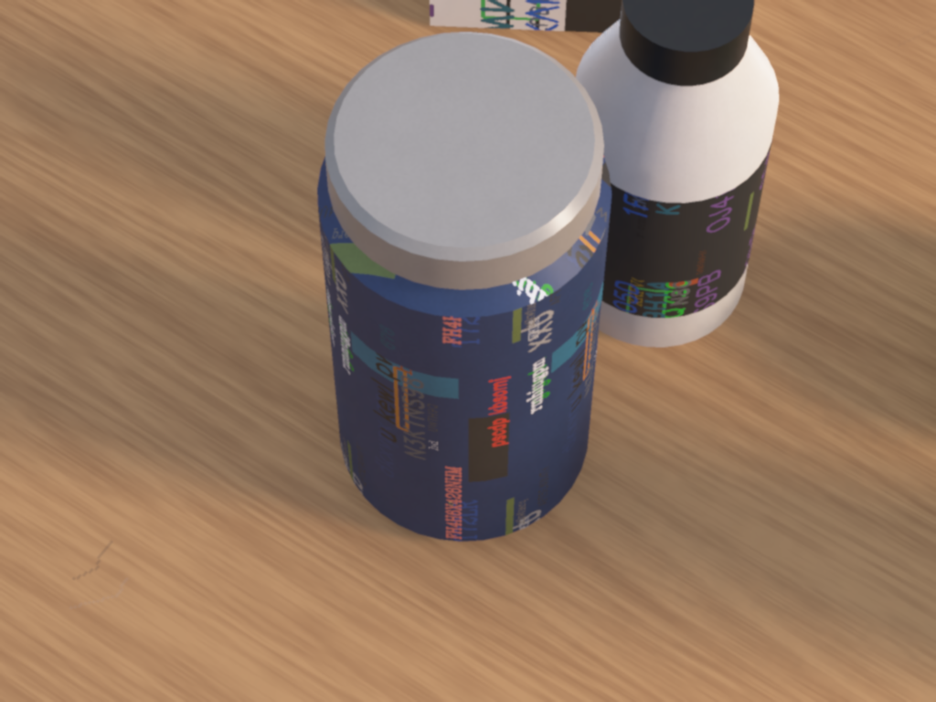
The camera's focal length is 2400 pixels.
Prompt: Could you estimate how far the jar near (463,281) is from the camera?
[A] 1.06 metres [B] 0.49 metres [C] 0.72 metres [D] 1.55 metres
Response: [B] 0.49 metres

Prompt: How far is the jar near (463,281) away from the bottle near (679,163)?
[A] 0.16 metres [B] 0.09 metres
Response: [B] 0.09 metres

Prompt: Give me the range from the camera to the bottle near (679,163).
[A] 1.91 metres [B] 0.56 metres [C] 1.03 metres
Response: [B] 0.56 metres

Prompt: Please tell me the depth of pixel (681,316) as seen from the camera.
[A] 0.40 metres [B] 0.62 metres
Response: [B] 0.62 metres

Prompt: Between pixel (681,316) and pixel (392,369), what's the distance?
[A] 0.11 metres [B] 0.24 metres
Response: [A] 0.11 metres

